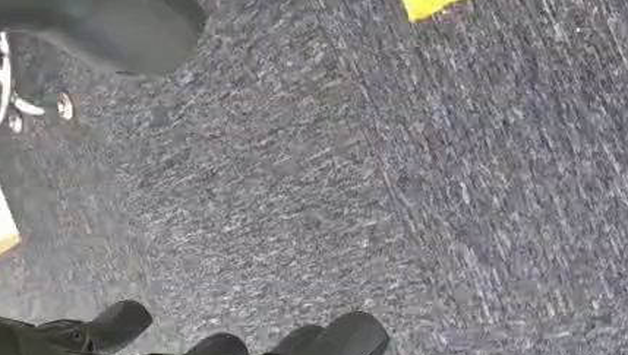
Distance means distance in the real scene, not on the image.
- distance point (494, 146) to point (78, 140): 79.0 cm.
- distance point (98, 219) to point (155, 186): 21.4 cm.
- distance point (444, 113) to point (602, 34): 16.0 cm.
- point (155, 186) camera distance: 104.8 cm.
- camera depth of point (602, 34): 59.4 cm.
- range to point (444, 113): 70.0 cm.
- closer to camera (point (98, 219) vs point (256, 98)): Point (256, 98).
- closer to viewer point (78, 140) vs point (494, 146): Point (494, 146).
